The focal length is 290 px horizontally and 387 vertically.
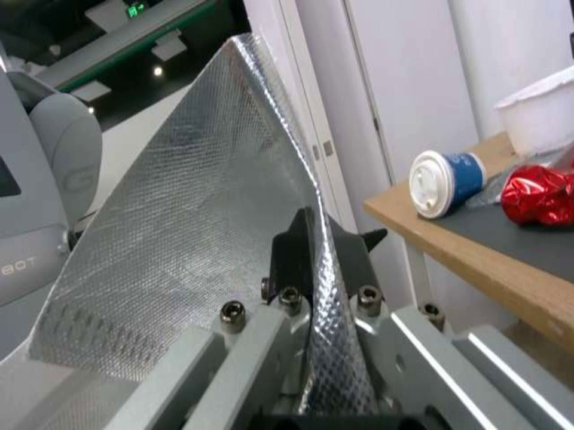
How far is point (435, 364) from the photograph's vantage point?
2.70 inches

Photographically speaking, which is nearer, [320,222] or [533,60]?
[320,222]

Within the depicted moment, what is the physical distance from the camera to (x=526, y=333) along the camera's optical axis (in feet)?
4.04

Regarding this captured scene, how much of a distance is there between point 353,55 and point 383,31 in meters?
0.14

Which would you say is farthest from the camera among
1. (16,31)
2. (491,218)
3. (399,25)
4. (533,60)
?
(16,31)

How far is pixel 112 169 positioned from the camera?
2969 millimetres

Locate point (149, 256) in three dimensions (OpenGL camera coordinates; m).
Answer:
(-0.078, -0.016, -0.163)

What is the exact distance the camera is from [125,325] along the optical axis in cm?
16.1

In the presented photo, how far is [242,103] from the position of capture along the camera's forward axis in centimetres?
15.0

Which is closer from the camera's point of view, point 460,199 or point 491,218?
point 491,218

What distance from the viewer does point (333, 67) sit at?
1177mm

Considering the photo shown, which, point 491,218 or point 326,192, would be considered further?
point 326,192

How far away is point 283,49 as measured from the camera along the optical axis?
1.06 metres

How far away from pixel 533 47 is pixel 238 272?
1.17 meters

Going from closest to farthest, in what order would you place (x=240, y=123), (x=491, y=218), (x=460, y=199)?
(x=240, y=123), (x=491, y=218), (x=460, y=199)

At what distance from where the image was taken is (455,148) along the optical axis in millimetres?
1232

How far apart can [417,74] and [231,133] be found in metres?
1.24

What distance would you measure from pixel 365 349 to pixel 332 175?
1052 millimetres

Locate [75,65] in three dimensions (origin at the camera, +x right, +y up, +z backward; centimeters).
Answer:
(-233.5, 125.5, -314.8)

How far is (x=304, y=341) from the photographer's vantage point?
0.311 feet

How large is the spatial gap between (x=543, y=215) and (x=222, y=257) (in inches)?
13.68

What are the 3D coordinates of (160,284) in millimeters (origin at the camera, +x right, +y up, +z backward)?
(-73, -28, -166)

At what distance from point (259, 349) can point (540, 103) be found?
641 mm
